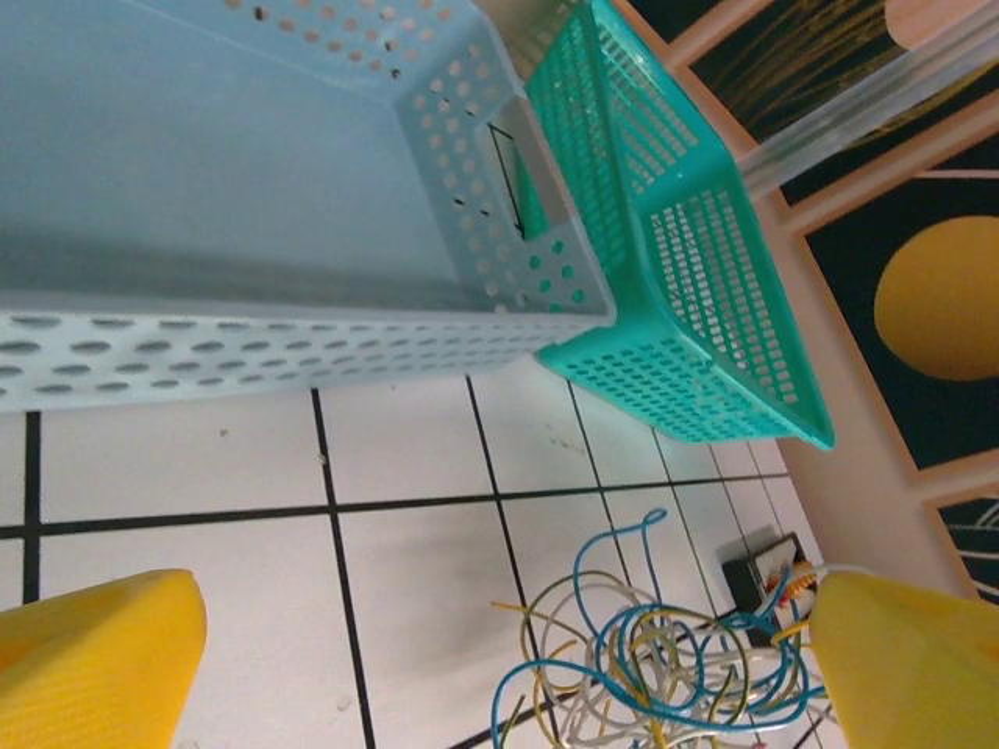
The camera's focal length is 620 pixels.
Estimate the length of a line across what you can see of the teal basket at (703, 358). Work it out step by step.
Physical span ≈ 33.5 cm
Edges: (559, 36), (703, 440)
Span in the image = √((703 - 559)² + (440 - 36)²) = 429 px
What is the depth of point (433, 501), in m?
0.288
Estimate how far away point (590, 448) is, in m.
0.406
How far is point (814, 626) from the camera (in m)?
0.095
